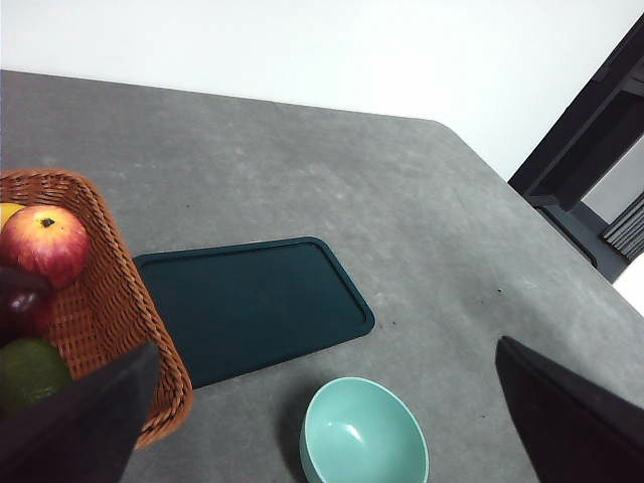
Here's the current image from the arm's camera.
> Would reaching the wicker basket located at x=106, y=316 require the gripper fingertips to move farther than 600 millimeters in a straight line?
Nope
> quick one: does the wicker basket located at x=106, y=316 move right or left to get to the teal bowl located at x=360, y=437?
right
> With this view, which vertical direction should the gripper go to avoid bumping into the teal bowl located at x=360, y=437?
up
